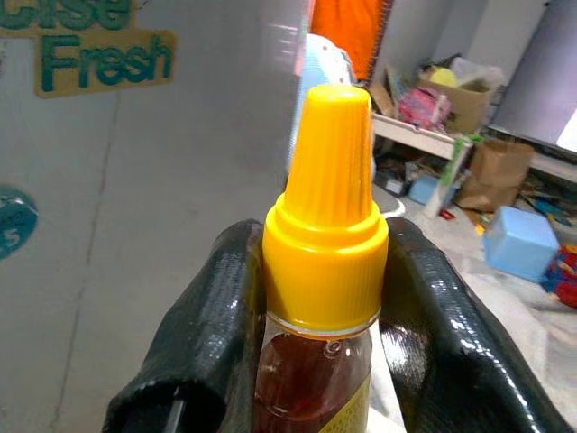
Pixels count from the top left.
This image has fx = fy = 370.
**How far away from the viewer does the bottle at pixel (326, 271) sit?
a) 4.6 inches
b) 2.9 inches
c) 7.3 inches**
b

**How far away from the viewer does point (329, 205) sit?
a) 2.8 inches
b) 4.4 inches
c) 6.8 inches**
a

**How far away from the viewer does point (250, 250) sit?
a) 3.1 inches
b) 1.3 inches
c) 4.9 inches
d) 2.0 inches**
a

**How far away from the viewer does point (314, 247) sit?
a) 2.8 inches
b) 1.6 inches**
a

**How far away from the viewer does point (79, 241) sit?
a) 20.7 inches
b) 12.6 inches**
b

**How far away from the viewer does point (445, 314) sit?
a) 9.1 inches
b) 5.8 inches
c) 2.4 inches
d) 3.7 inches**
c

